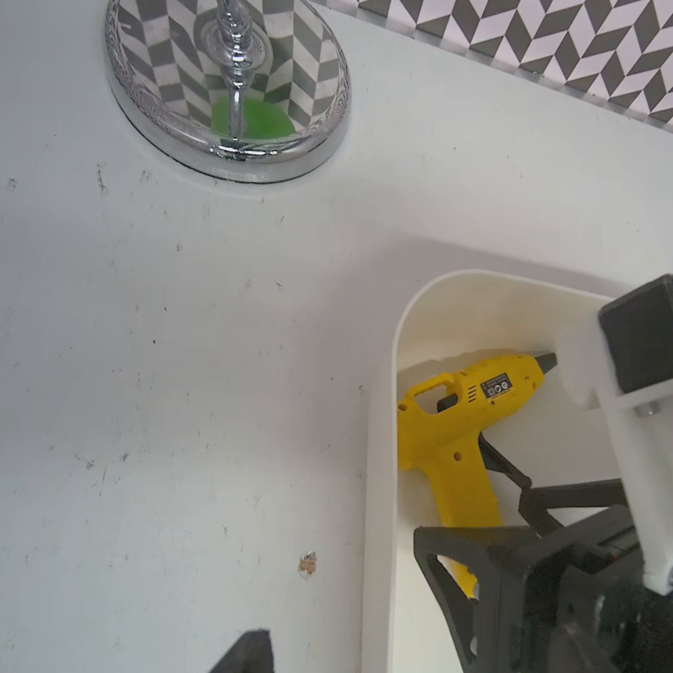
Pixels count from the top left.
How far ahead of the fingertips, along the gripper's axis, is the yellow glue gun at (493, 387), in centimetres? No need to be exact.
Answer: 17cm
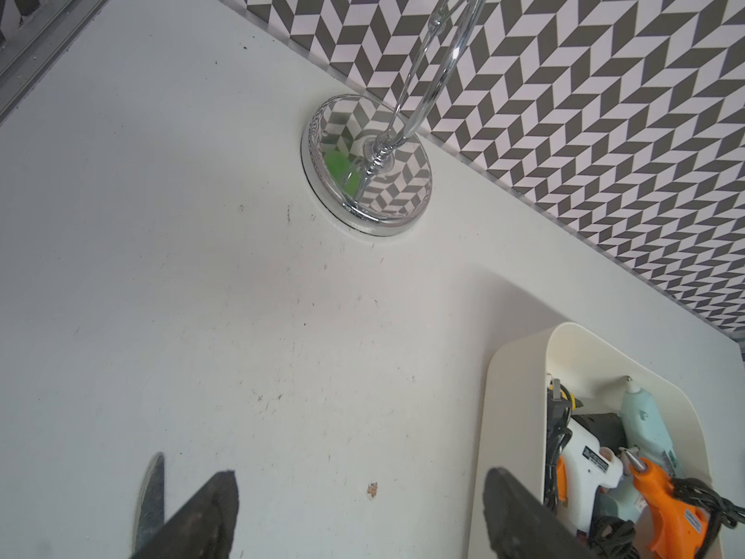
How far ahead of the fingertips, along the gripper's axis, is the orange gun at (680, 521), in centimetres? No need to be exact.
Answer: 10cm
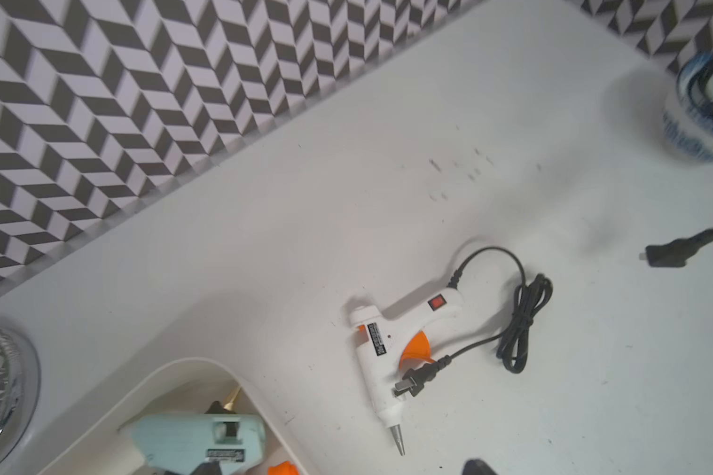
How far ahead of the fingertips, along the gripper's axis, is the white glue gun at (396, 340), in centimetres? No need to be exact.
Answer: 18cm
